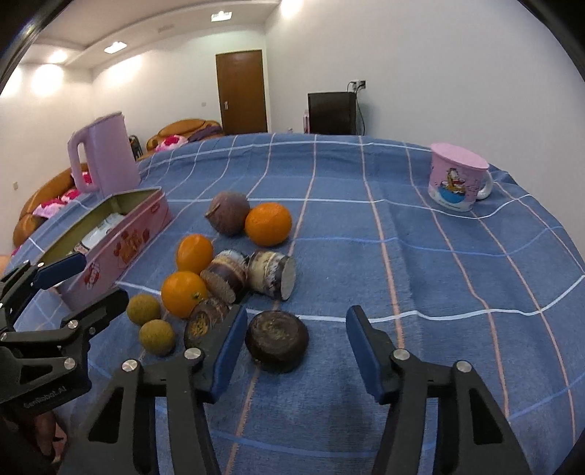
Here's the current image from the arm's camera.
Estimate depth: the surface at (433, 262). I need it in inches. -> 7.5
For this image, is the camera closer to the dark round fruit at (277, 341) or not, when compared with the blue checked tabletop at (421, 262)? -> yes
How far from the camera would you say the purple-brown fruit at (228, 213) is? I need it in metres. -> 0.212
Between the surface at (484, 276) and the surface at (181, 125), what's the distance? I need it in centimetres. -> 426.5
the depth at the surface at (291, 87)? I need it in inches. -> 98.9
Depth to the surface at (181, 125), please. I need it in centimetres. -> 310.0
